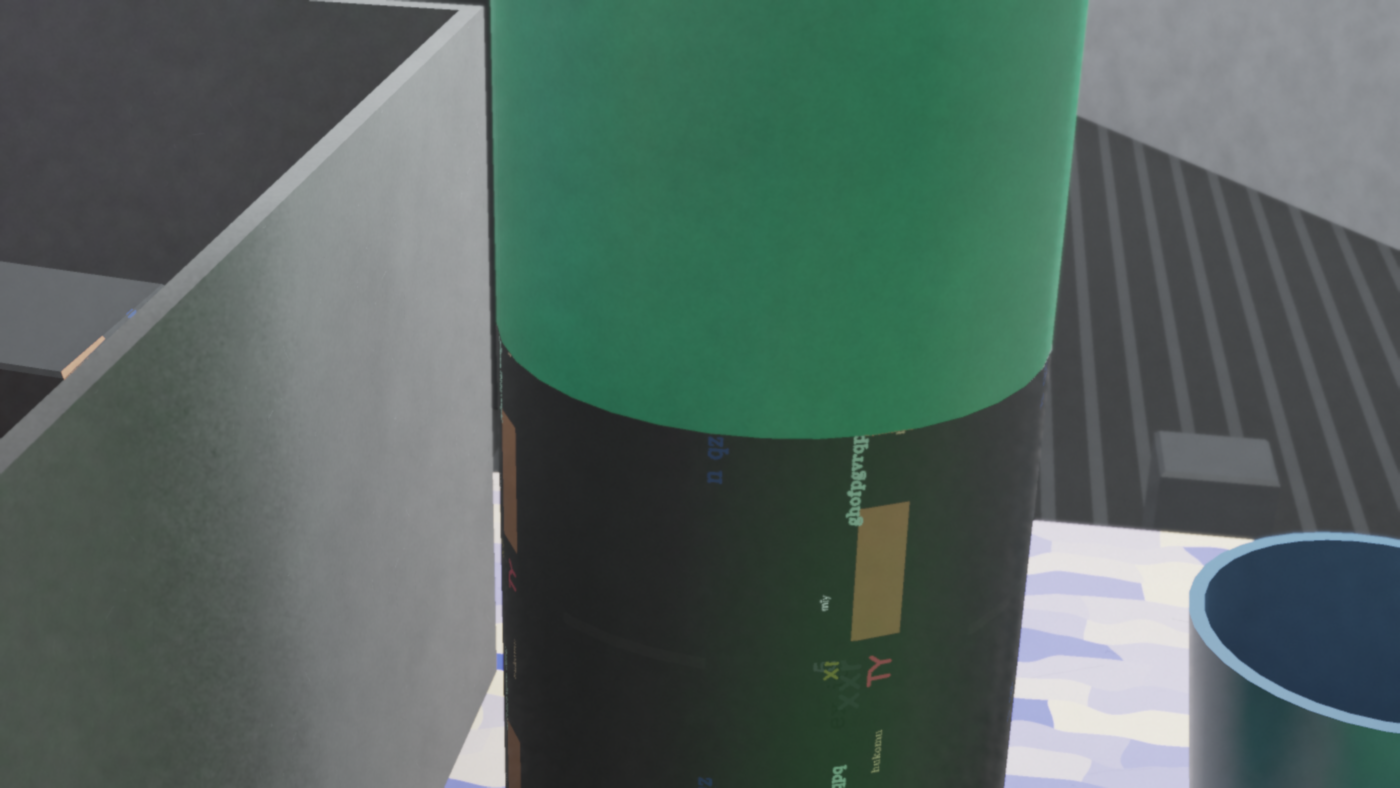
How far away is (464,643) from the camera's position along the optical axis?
0.471 m

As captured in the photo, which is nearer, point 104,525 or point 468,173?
point 104,525

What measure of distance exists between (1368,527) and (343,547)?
6.695 feet

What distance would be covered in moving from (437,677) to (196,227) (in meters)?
0.118

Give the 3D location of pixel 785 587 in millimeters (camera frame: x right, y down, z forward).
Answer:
(12, 28, 292)

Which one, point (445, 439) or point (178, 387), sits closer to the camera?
point (178, 387)

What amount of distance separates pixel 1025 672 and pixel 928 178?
0.269 meters

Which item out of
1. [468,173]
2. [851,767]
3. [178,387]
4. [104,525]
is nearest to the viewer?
[104,525]

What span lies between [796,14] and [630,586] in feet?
0.296

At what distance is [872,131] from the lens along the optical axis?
0.264 metres

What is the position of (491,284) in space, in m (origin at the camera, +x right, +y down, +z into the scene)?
(-0.247, -0.130, 2.386)

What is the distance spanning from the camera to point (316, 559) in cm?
35.5

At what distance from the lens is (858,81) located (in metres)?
0.261

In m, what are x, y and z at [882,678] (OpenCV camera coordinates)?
(0.027, 0.043, 0.302)

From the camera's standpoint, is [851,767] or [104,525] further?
[851,767]

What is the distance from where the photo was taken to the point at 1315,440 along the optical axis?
7.997 ft

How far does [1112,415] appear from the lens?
2488 millimetres

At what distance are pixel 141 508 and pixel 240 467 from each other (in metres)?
0.038

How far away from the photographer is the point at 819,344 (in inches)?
10.86

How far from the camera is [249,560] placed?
0.320 m

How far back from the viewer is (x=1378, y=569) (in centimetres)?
40.6

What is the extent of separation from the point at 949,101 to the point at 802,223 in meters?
0.025

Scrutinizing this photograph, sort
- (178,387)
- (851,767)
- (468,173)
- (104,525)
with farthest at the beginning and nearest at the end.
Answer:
(468,173)
(851,767)
(178,387)
(104,525)
